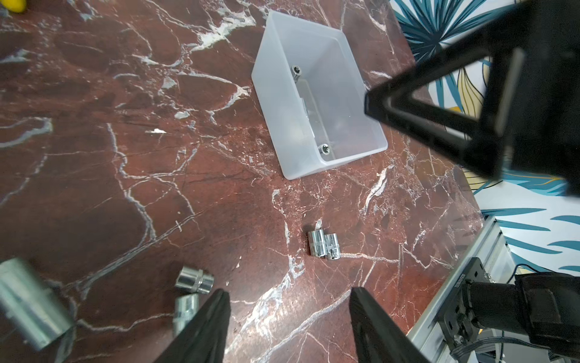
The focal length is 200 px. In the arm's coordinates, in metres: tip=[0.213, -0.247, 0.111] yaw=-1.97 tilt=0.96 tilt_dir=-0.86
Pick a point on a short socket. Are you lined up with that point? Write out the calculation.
Short socket: pixel (196, 281)
Spot straight below the gripper: (227, 280)
Offset right in the picture ≈ -0.026 m
Offset up in the picture ≈ 0.001 m
Picture right, in the arm's axes = (cos(yaw), sin(yaw)) = (cos(-1.97), sin(-1.97)) = (-0.389, -0.921)
Picture up, in the arm's axes = (-sin(yaw), cos(yaw)) = (0.921, -0.389)
Move = offset right × picture right + offset up × picture up = -0.026 × (-0.389, -0.921) + 0.001 × (0.921, -0.389) = (0.011, 0.024) m
Target = tip + move = (0.213, -0.247) + (0.011, 0.024) = (0.224, -0.223) m
Length of the move = √(0.011² + 0.024²) = 0.026 m
Lined up (within 0.02 m)? 0.026 ≥ 0.02, so no
